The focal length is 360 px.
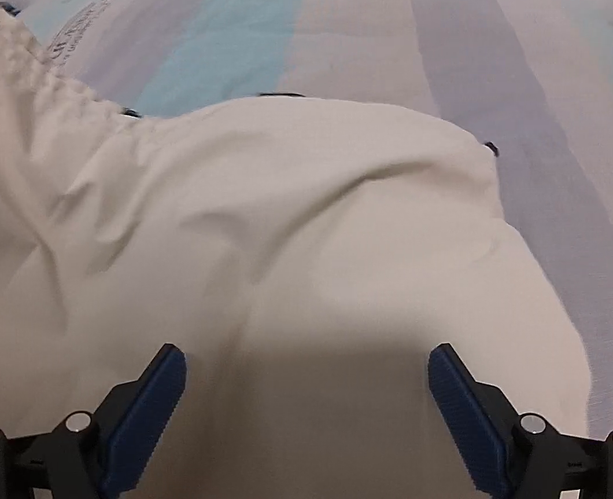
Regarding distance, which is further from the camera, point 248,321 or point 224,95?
point 224,95

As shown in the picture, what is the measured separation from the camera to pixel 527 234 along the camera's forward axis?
8.50 inches

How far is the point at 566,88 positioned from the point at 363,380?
40.0 centimetres

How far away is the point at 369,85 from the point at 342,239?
210 millimetres

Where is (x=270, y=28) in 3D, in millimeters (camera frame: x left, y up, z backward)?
(40, 250, -344)

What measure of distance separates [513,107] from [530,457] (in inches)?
12.48

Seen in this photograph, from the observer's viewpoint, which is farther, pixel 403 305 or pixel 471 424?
pixel 403 305

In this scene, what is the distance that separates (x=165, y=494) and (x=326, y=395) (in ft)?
0.238

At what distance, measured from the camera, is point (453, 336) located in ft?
0.374

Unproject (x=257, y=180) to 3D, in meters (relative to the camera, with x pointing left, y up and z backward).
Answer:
(0.020, 0.028, -0.142)

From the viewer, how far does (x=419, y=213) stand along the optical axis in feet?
0.459

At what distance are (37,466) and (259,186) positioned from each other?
12.2 centimetres

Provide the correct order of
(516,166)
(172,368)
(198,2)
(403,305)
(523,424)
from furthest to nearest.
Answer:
(198,2)
(516,166)
(403,305)
(172,368)
(523,424)

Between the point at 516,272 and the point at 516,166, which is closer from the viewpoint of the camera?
the point at 516,272

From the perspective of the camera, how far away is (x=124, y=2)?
16.25 inches

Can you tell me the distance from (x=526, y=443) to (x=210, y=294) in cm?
11.2

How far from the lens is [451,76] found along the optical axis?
0.294 m

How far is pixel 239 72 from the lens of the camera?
0.306 metres

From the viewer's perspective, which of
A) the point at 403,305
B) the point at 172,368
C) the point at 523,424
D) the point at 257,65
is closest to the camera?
the point at 523,424

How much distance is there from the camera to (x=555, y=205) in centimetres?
22.2

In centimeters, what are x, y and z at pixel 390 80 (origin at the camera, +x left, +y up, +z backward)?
(-7.6, 15.3, -29.0)

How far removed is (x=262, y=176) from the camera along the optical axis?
0.143 meters

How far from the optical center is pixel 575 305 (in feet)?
0.631
